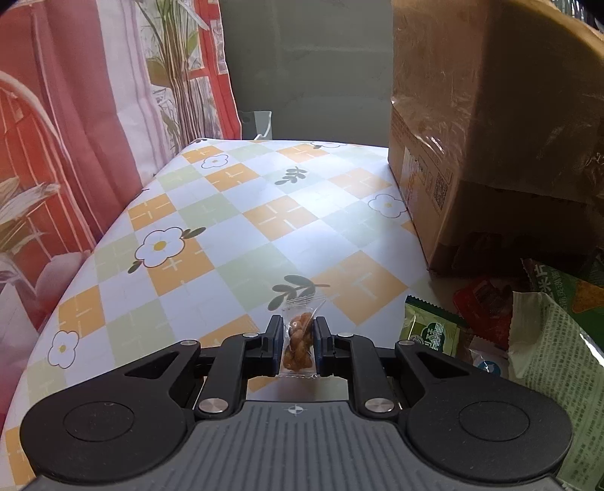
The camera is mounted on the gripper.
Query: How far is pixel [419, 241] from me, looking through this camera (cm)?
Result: 24.3 cm
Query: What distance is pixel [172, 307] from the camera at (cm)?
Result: 20.7 cm
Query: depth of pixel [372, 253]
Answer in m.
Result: 0.238 m
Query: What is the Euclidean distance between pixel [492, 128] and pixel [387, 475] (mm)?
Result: 166 mm
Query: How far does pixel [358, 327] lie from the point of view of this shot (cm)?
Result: 18.9 cm
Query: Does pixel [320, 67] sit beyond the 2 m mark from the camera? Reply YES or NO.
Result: NO
